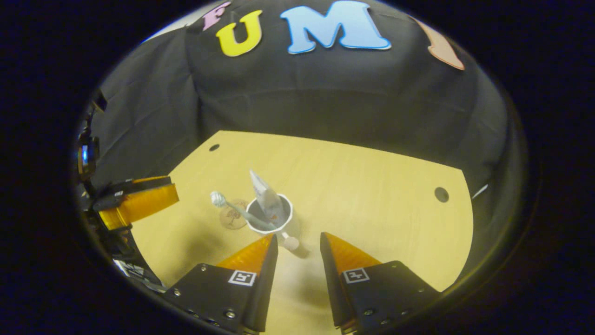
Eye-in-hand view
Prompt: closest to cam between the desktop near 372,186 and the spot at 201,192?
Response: The desktop near 372,186.

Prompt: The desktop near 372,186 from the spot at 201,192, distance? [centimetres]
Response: 47.5cm.

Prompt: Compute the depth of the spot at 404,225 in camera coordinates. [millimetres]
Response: 234mm.

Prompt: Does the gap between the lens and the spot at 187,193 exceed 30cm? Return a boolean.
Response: True

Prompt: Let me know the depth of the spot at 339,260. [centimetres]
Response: 9.4cm.

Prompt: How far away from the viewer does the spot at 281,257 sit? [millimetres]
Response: 245mm.

